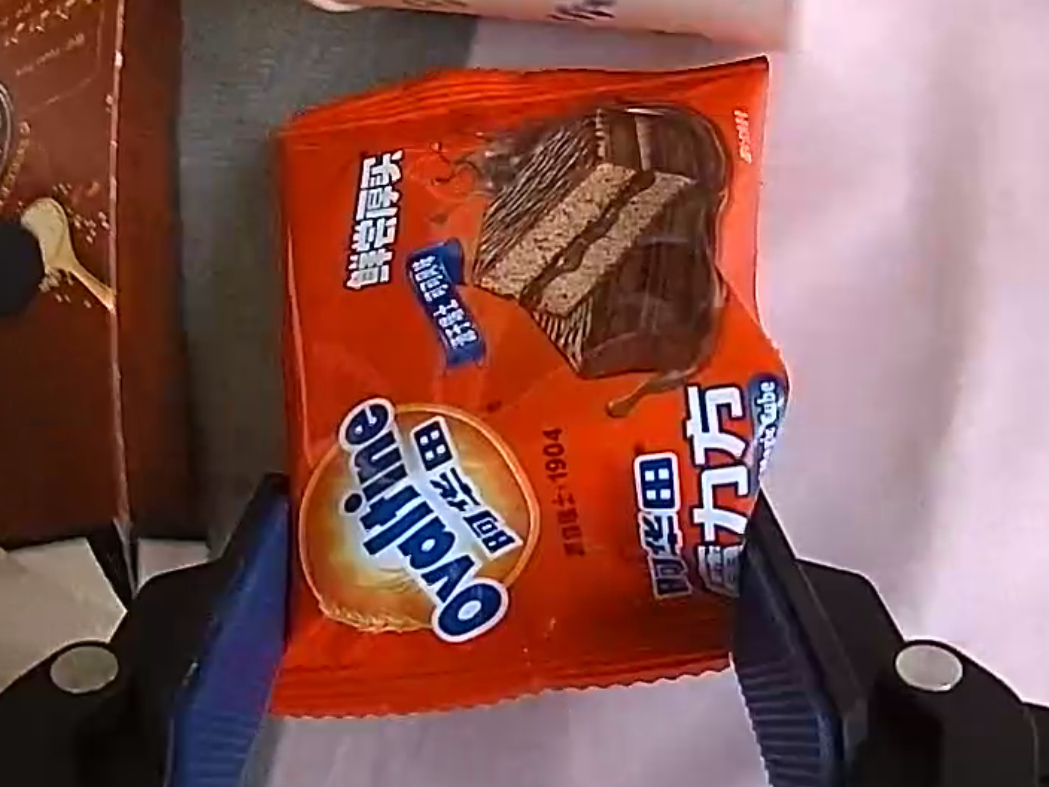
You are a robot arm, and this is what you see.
Would you mind estimating how wide the orange wrapper at (522, 379) is (cm)? Roughly is fine. Spell it out.
Answer:
Six centimetres
